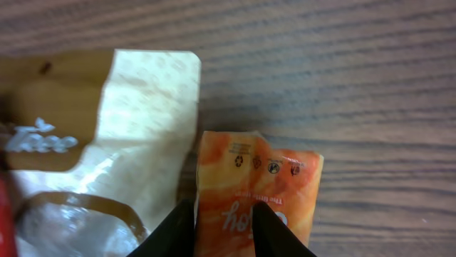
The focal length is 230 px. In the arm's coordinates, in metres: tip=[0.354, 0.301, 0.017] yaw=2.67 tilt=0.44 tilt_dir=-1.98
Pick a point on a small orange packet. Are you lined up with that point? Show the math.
Small orange packet: pixel (251, 173)
Going straight down, the gripper lands at: (225, 212)
Error right in the image ≈ 0.009 m
Error up in the image ≈ 0.017 m
Image right, in the arm's axes = (cos(yaw), sin(yaw)) = (cos(2.67), sin(2.67)) = (-0.891, 0.454)
Image up, in the arm's axes = (-sin(yaw), cos(yaw)) = (-0.454, -0.891)
Move = error right * image right + error up * image up = 0.009 * (-0.891, 0.454) + 0.017 * (-0.454, -0.891) = (-0.016, -0.011) m
Goal = tip + move = (0.354, 0.301) + (-0.016, -0.011) = (0.338, 0.290) m
Distance to move = sqrt((-0.016)^2 + (-0.011)^2) = 0.019 m
Lined up (within 0.02 m)? 0.019 < 0.02, so yes
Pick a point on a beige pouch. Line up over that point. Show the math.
Beige pouch: pixel (98, 109)
Going straight down, the gripper lands at: (225, 212)
Error right in the image ≈ -0.059 m
Error up in the image ≈ 0.043 m
Image right, in the arm's axes = (cos(yaw), sin(yaw)) = (cos(2.67), sin(2.67)) = (-0.891, 0.454)
Image up, in the arm's axes = (-sin(yaw), cos(yaw)) = (-0.454, -0.891)
Move = error right * image right + error up * image up = -0.059 * (-0.891, 0.454) + 0.043 * (-0.454, -0.891) = (0.033, -0.065) m
Goal = tip + move = (0.354, 0.301) + (0.033, -0.065) = (0.387, 0.236) m
Distance to move = sqrt(0.033^2 + (-0.065)^2) = 0.073 m
Already lined up (within 0.02 m)? 0.073 >= 0.02, so no
